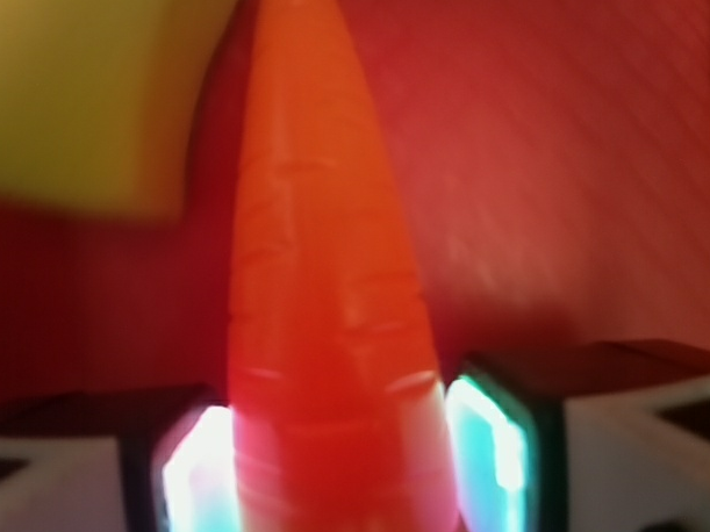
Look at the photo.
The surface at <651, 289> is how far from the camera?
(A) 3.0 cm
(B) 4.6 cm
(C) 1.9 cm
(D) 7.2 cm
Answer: (D) 7.2 cm
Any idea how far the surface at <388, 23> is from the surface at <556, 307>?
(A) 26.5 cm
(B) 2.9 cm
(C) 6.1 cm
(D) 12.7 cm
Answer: (C) 6.1 cm
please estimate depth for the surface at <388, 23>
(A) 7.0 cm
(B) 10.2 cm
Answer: (A) 7.0 cm
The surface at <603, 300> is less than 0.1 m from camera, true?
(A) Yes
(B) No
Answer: (A) Yes
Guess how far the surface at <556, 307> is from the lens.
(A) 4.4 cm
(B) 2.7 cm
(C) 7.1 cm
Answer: (C) 7.1 cm
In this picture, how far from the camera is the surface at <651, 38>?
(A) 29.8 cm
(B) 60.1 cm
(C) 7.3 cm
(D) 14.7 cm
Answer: (C) 7.3 cm
